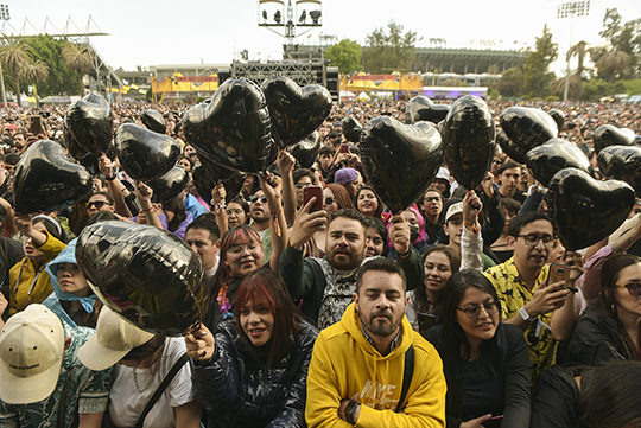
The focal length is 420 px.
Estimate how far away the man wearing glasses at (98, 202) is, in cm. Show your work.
Edges: (85, 206), (112, 200)
Real span: about 26.5 cm
Span in pixels = sqrt((112 - 85)^2 + (206 - 200)^2) = 28 px
Depth = focal length * real span / span in pixels = 420 * 26.5 / 28 = 397.5 cm
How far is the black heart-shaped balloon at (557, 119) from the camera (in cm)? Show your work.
Edges: (549, 110), (561, 129)
Real span: about 26.3 cm
Span in pixels = sqrt((561 - 549)^2 + (129 - 110)^2) = 22 px
Depth = focal length * real span / span in pixels = 420 * 26.3 / 22 = 502.1 cm
